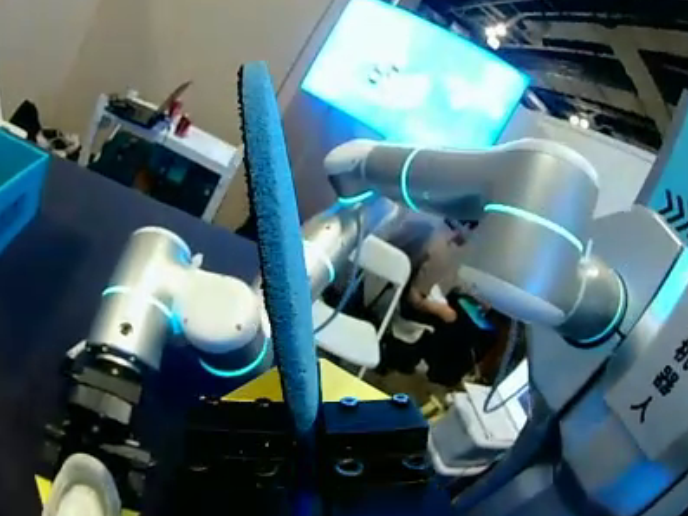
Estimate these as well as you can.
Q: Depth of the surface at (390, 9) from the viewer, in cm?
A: 155.0 centimeters
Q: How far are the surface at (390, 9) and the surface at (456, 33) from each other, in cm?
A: 37.0 centimeters
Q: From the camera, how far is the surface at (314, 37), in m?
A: 1.906 meters
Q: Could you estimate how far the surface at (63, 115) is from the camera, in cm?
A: 190.8 centimeters
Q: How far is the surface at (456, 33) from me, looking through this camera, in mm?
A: 1464 millimeters
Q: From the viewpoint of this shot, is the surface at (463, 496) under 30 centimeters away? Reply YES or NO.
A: NO
